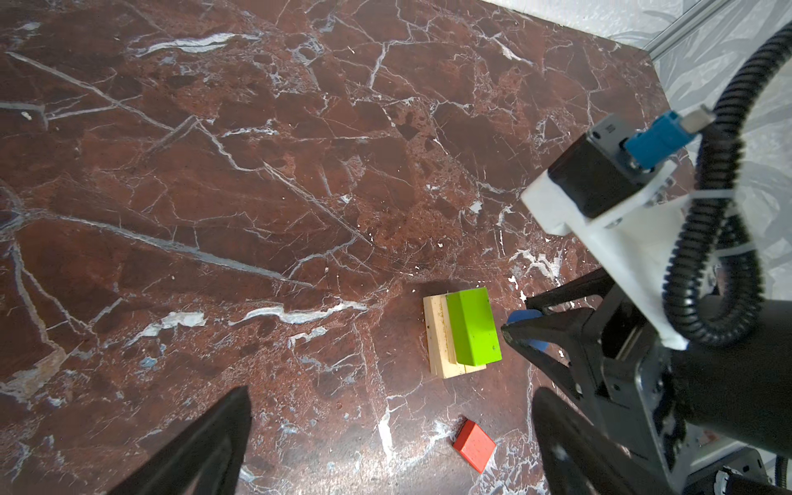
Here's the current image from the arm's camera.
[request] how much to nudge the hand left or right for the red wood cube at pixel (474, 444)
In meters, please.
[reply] right by 0.083 m
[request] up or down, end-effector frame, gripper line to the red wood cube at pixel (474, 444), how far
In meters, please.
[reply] down by 0.202 m
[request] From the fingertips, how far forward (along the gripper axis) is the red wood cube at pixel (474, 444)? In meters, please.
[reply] about 0.103 m
